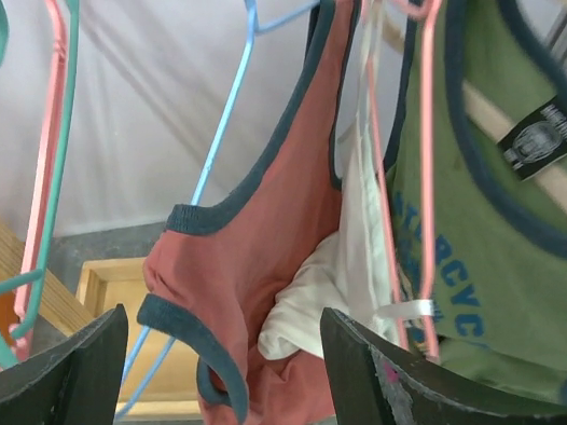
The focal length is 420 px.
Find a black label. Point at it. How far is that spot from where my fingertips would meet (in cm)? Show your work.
Where the fingertips would meet: at (224, 318), depth ~ 14.9 cm
Black label: at (544, 137), depth ~ 27.5 cm
Forward = object depth - fingertip depth = 27.5 - 14.9 = 12.6 cm
Right of the fingertips ~ 21.0 cm
Down from the fingertips ~ -10.1 cm
Total distance = sqrt(forward**2 + right**2 + down**2) = sqrt(12.6**2 + 21.0**2 + (-10.1)**2) = 26.5 cm
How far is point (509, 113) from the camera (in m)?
0.301
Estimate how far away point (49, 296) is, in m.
0.500
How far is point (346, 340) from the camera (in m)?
0.118
